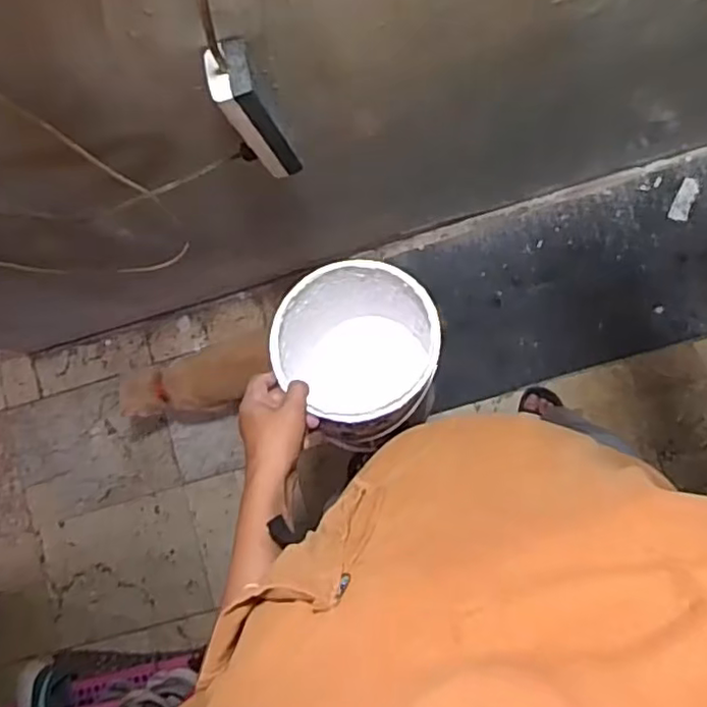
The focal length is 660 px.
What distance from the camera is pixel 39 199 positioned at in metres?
0.970

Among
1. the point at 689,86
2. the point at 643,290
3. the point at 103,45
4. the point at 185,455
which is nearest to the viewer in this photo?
the point at 103,45

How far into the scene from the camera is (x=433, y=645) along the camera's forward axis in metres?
0.300

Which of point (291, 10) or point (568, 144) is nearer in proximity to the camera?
point (291, 10)

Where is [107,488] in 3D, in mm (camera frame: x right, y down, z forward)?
(-657, 360, 1770)

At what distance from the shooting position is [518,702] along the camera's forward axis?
260mm

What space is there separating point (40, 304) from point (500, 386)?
47.78 inches

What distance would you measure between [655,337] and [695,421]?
20.7 cm

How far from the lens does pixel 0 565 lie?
193.0cm

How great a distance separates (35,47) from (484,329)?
116.6 cm

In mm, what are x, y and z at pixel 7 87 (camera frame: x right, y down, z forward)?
(-303, -234, 581)

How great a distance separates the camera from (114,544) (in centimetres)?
178.7

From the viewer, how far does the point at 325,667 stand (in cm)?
31.7

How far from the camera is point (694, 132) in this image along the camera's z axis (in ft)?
4.749

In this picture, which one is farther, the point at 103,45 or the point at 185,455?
the point at 185,455

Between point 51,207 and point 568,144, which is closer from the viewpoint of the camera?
point 51,207

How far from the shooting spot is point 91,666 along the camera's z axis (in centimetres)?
185.4

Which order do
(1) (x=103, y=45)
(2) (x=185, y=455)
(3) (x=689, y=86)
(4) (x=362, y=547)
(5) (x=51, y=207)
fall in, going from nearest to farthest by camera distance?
1. (4) (x=362, y=547)
2. (1) (x=103, y=45)
3. (5) (x=51, y=207)
4. (3) (x=689, y=86)
5. (2) (x=185, y=455)

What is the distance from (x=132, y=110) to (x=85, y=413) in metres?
1.250

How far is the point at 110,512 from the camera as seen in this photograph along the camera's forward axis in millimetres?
1768

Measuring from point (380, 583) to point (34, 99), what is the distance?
54.8cm

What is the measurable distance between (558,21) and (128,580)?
1.678 m

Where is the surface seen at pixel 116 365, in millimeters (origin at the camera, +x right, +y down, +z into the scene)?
(-643, 32, 1800)
